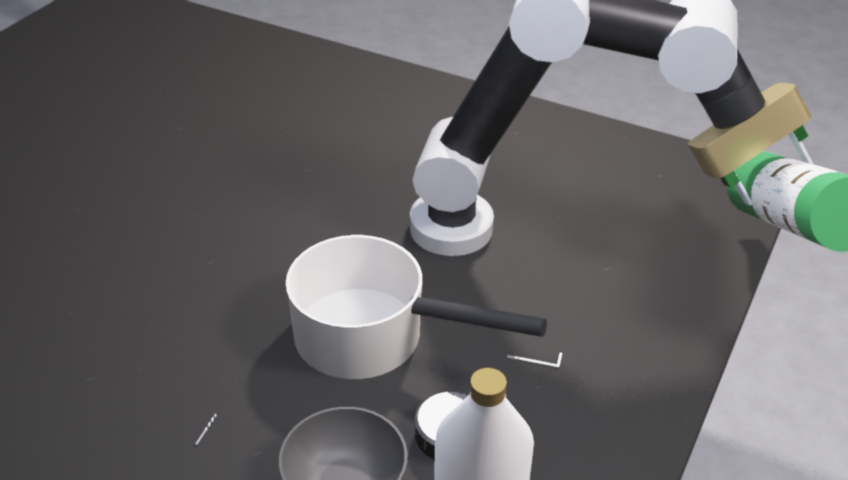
Input: Where along the depth axis is the pot near (x=367, y=296), counting from the camera, in m? Tell me briefly.
Output: Maybe 1.39 meters.
Input: Estimate the camera's range to the surface at (x=427, y=447). Measure in m. Tell me briefly.
Output: About 1.17 meters.
Input: which is nearer, the surface at (x=353, y=225) or the bottle near (x=796, y=198)
Tell me briefly.
Output: The bottle near (x=796, y=198) is in front.
Input: What's the depth to the surface at (x=367, y=430), in m? Tell me briefly.
Output: Approximately 1.18 meters.
Input: How far back from the lens is the surface at (x=707, y=304), in m? Tell me briefly.
Output: Depth: 1.39 meters.
